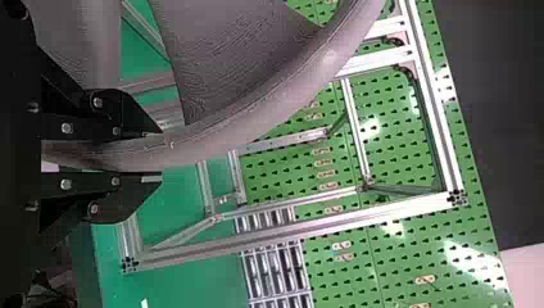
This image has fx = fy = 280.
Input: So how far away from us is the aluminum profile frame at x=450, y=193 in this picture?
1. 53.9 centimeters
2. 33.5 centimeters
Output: 2
